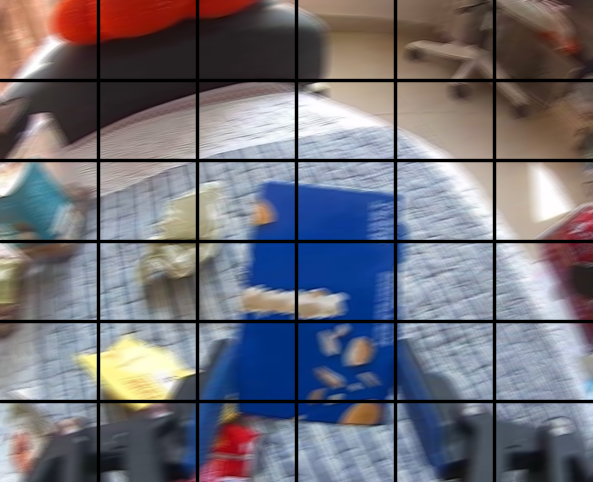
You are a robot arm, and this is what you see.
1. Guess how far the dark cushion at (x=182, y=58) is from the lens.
37.9 centimetres
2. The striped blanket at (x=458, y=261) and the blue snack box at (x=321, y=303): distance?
24.3 centimetres
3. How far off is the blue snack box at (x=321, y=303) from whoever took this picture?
11.2 centimetres
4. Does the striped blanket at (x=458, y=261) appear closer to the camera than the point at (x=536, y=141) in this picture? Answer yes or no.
yes
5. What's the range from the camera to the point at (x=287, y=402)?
10.3 centimetres
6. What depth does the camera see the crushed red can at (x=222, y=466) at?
16.5 centimetres
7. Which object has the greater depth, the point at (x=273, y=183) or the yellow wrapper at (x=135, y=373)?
the yellow wrapper at (x=135, y=373)
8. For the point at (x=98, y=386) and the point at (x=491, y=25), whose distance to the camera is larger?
the point at (x=491, y=25)
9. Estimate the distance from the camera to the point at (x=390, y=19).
133.4 centimetres
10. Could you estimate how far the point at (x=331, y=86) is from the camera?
98.9 centimetres
